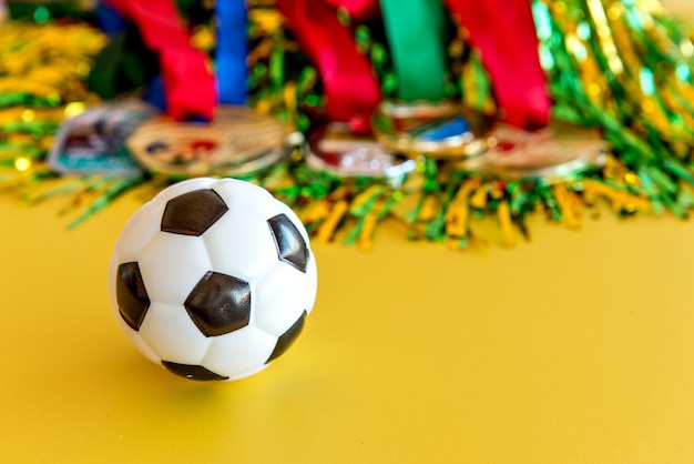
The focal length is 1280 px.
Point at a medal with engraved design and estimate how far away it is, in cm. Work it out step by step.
Position in the image: (212, 143)
Endpoints: (130, 148), (300, 139)
Span in the image = sqrt((300 - 130)^2 + (148 - 139)^2) = 170 px
Real span ≈ 7.0 cm
Distance = focal length * real span / span in the image = 1280 * 7.0 / 170 = 52.7 cm
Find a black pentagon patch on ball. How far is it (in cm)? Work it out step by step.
Position in the image: (193, 212)
Endpoints: (161, 227), (223, 201)
Span in the image = sqrt((223 - 161)^2 + (227 - 201)^2) = 67 px
Real span ≈ 1.9 cm
Distance = focal length * real span / span in the image = 1280 * 1.9 / 67 = 36.3 cm
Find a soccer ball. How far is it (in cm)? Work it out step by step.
Position in the image: (213, 278)
Endpoints: (113, 306), (310, 251)
Span in the image = sqrt((310 - 113)^2 + (306 - 251)^2) = 205 px
Real span ≈ 5.6 cm
Distance = focal length * real span / span in the image = 1280 * 5.6 / 205 = 35.0 cm
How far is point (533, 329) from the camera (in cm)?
40.6
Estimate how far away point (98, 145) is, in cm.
53.0
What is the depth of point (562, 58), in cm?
56.3
